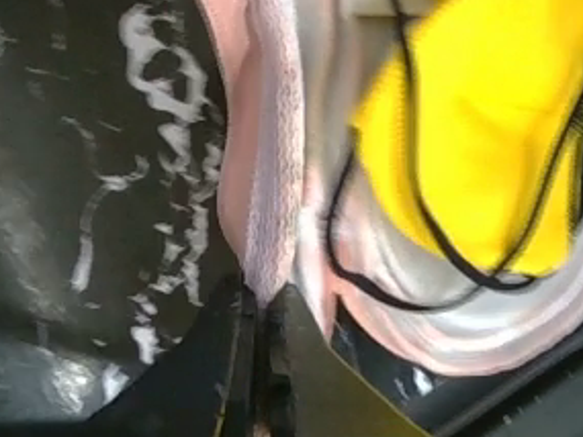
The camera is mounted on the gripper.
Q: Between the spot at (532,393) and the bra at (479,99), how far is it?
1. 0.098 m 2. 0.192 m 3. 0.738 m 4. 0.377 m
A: 2. 0.192 m
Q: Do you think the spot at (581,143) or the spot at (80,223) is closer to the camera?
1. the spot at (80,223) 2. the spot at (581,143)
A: 1. the spot at (80,223)
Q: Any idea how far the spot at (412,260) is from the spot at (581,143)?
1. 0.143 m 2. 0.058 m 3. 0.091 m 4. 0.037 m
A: 3. 0.091 m
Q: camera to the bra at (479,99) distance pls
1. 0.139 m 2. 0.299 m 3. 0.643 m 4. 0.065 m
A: 2. 0.299 m
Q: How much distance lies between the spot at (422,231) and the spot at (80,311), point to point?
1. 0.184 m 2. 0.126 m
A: 2. 0.126 m
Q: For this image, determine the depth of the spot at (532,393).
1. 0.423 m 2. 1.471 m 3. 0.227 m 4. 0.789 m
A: 1. 0.423 m
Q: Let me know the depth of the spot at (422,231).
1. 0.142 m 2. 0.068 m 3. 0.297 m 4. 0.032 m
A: 3. 0.297 m
